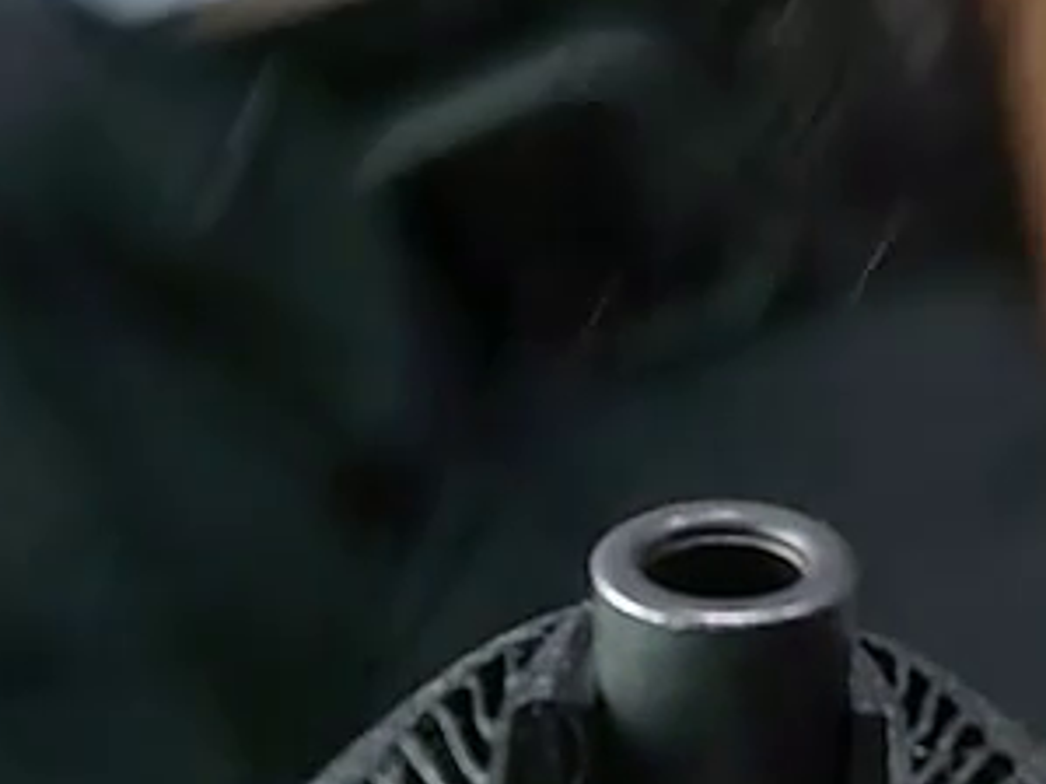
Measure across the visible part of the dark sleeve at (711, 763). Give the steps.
Real size ≈ 1.8 cm
Opposite edges: (624, 763), (848, 763)
Size in the image = 848 − 624 = 224 px
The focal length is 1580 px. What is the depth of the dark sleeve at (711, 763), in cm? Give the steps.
Depth = focal length × real size / size in the image = 1580 × 1.8 / 224 = 12.7 cm
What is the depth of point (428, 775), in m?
0.109
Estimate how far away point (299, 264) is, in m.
0.691
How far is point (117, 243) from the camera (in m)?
0.634
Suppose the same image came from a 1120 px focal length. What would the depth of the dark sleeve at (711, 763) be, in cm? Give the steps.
Depth = focal length × real size / size in the image = 1120 × 1.8 / 224 = 9.0 cm
